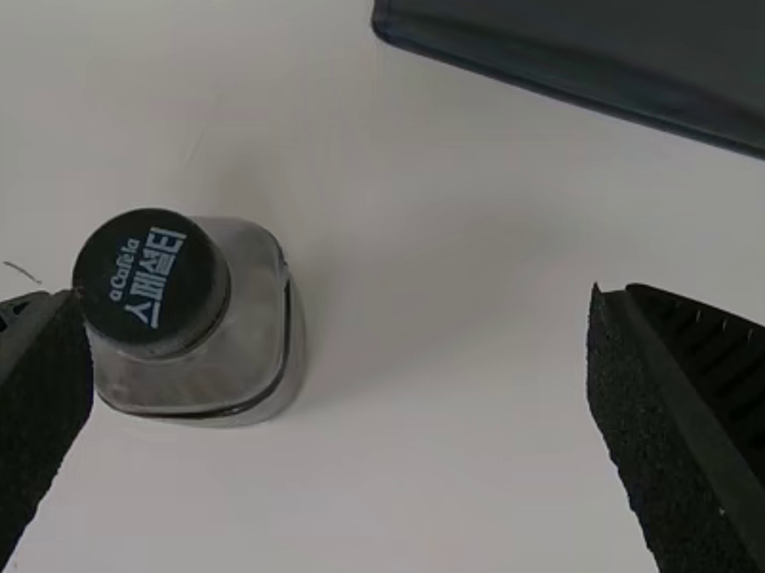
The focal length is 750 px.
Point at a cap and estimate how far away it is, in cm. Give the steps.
Position in the image: (151, 275)
Edge pixels: (129, 212), (175, 349)
Apparent size = √((175 − 129)² + (349 − 212)²) = 145 px
Real size ≈ 4.0 cm
Depth = focal length × real size / apparent size = 750 × 4.0 / 145 = 20.7 cm
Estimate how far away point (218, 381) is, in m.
0.228
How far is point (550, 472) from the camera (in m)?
0.344
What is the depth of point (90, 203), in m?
0.375
